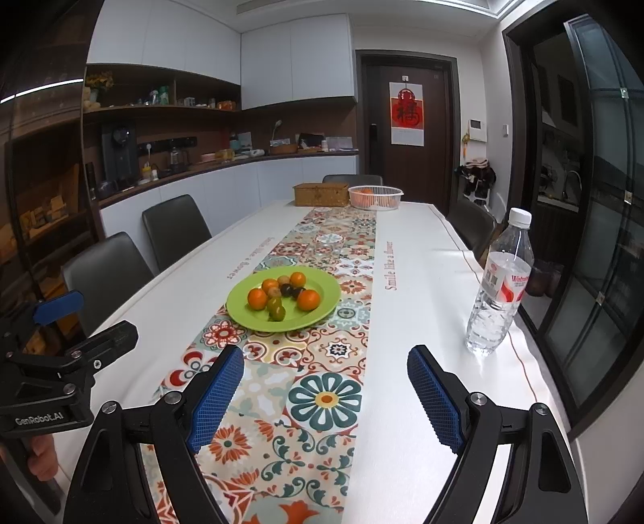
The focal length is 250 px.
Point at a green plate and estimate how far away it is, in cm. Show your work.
Location: (318, 281)
Edge pixels: (226, 306), (340, 292)
Size in pixels = sqrt((340 - 226)^2 + (306 - 292)^2) = 115 px
Physical size: about 21.8 cm
Distance = focal length * physical size / size in pixels = 250 * 21.8 / 115 = 47.4 cm
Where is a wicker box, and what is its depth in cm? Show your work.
Location: (334, 195)
Edge pixels: (294, 194), (348, 194)
Size in pixels = 348 - 294 = 54 px
Physical size: about 26.0 cm
Distance = focal length * physical size / size in pixels = 250 * 26.0 / 54 = 120.4 cm
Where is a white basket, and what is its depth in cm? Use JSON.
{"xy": [381, 197], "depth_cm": 102.8}
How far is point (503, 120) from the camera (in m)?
1.32
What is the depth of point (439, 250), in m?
0.67
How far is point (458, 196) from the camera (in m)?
2.07
